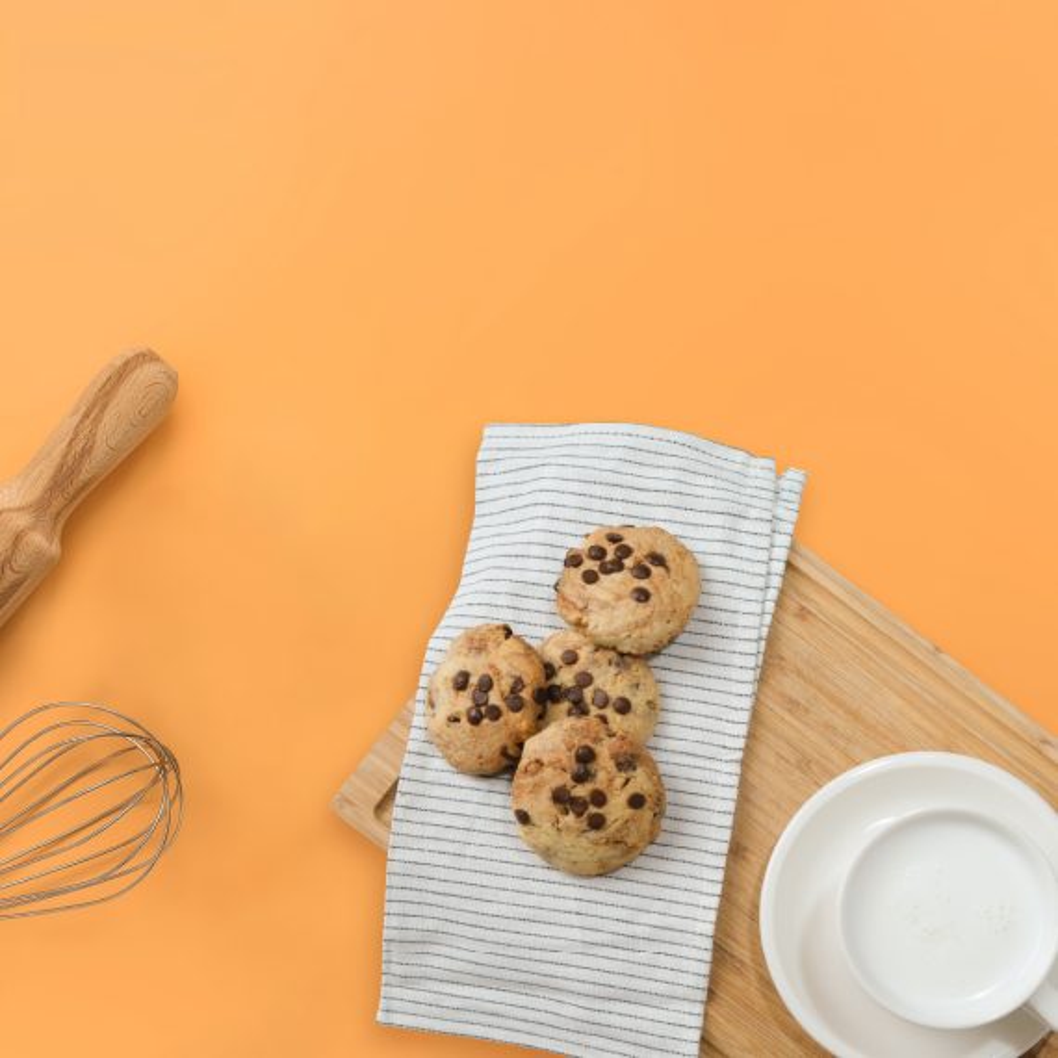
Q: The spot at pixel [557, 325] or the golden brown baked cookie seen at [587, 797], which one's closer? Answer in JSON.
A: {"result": "golden brown baked cookie seen at [587, 797]"}
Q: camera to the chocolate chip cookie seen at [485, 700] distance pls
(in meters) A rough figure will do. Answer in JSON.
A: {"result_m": 0.80}
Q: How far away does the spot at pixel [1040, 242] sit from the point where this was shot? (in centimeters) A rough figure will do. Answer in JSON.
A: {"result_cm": 89}
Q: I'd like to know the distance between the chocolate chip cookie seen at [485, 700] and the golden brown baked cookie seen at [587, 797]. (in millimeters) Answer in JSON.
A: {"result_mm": 55}
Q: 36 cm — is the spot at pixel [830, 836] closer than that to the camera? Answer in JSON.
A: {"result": false}
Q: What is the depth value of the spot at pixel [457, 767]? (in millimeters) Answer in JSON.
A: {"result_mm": 818}
